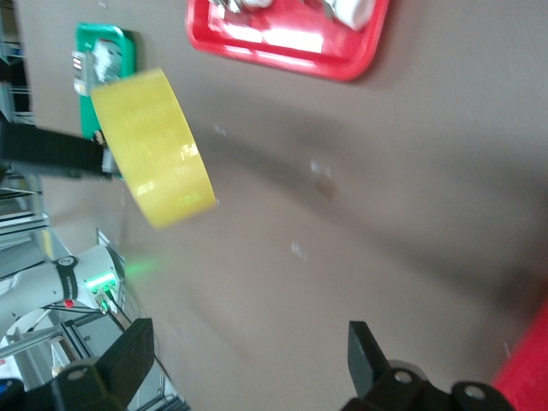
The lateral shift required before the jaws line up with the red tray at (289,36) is three centimetres to the right.
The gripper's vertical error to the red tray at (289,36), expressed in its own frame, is twenty-five centimetres up.
